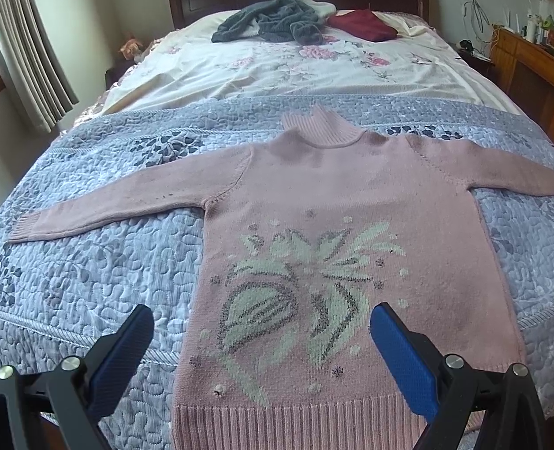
**how far away is the pink knit sweater at 341,210 from the grey quilted bedspread at 86,263
Use mm. A rough figure will do.**
398 millimeters.

**Need depth of point 60,60 from the camera. Use mm. A rough figure will do.**
891 millimeters.

**What's the depth to the dark grey garment at 275,19? Use mm. A rough figure will do.**
1050 millimeters.

**Of the two, the grey quilted bedspread at 86,263 and point 458,99, which is closest to the camera?**
The grey quilted bedspread at 86,263.

**How far away does the pink knit sweater at 341,210 sit from the point where this was shot? Use mm. A rough figure will do.**
394 millimeters.

**Is the distance from the camera to point 414,384 smaller than the distance from the camera to point 47,237?**
Yep.

